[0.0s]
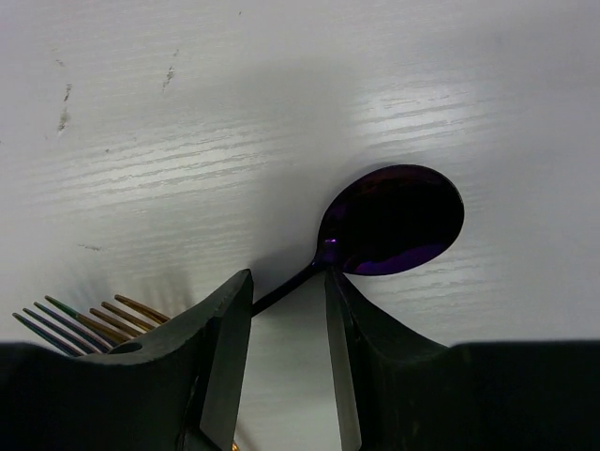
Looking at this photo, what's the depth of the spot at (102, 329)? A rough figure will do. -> Approx. 16 centimeters.
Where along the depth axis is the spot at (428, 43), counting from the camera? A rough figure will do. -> Approx. 13 centimeters.
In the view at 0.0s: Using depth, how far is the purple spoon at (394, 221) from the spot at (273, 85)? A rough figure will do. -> Approx. 7 centimeters.
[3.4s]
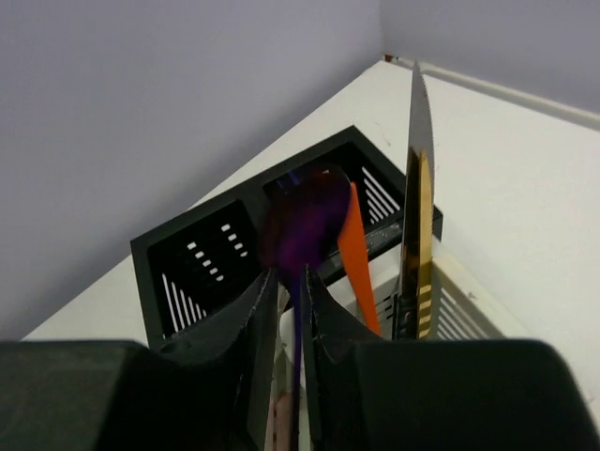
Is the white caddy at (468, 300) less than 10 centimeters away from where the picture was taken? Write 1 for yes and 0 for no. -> 0
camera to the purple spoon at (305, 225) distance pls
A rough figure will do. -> Approx. 16 centimeters.
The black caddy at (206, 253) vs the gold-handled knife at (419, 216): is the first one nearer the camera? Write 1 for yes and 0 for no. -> 0
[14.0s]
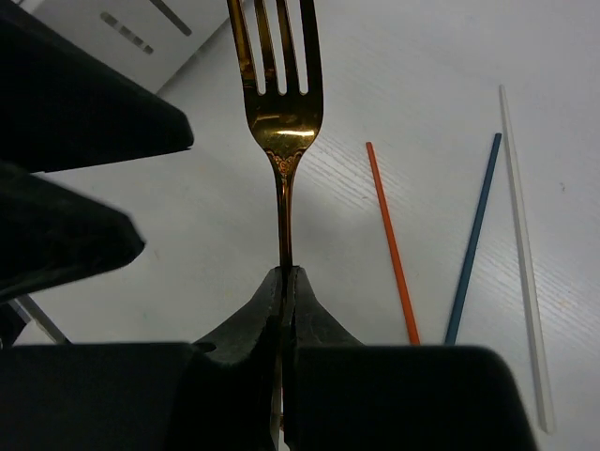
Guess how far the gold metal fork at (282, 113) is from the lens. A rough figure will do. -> Approx. 12 centimeters.
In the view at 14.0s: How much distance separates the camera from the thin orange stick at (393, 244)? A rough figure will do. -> Approx. 27 centimeters.
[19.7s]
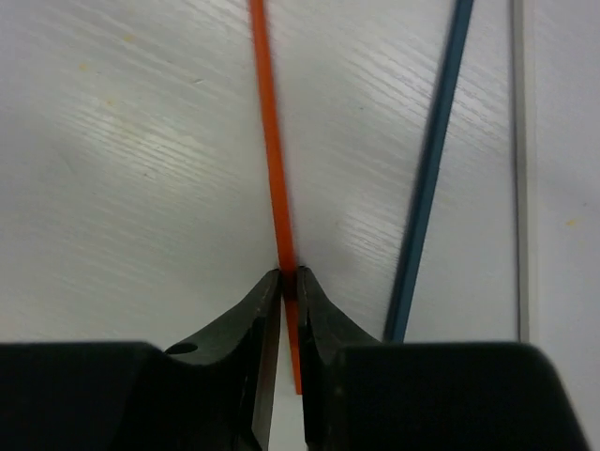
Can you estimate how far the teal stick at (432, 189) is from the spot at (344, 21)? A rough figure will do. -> Approx. 6 centimeters.
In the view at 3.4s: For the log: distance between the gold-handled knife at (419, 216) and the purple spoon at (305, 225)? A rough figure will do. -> Approx. 6 centimeters.
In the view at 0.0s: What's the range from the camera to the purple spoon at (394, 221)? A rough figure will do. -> Approx. 14 centimeters.
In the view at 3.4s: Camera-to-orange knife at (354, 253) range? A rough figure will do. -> Approx. 18 centimeters.
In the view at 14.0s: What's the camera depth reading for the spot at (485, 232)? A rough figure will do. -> Approx. 25 centimeters.
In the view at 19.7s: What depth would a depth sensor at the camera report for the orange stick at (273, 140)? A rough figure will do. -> Approx. 13 centimeters.
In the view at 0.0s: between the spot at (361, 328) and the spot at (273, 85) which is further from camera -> The spot at (273, 85).
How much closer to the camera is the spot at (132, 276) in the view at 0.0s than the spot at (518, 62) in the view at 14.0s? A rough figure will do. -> 10 centimeters.
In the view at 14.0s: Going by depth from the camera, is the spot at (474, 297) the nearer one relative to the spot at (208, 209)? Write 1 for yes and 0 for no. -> 1
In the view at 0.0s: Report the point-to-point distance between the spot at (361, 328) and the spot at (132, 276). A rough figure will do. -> Approx. 11 centimeters.
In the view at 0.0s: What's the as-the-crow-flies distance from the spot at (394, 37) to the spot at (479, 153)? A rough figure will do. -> Approx. 5 centimeters.
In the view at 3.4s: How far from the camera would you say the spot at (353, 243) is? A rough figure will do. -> Approx. 18 centimeters.
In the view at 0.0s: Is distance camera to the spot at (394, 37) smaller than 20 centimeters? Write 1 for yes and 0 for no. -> 1
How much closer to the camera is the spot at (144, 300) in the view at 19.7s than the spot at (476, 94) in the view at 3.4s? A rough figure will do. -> 31 centimeters.
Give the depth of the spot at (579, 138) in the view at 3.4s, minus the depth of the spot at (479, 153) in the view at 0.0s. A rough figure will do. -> 25 centimeters.
